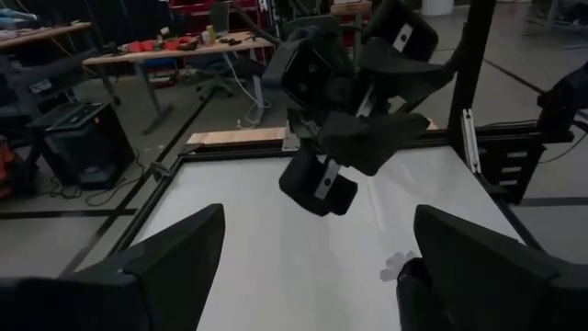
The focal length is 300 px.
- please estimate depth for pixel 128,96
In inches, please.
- 161.2 inches.
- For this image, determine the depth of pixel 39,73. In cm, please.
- I'd estimate 302.6 centimetres.
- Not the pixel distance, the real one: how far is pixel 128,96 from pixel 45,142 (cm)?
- Straight line: 212.3 centimetres.
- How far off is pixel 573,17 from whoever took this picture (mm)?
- Close to 4103 millimetres.
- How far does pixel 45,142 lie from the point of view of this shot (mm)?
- Approximately 2189 millimetres.
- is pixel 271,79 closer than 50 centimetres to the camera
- yes
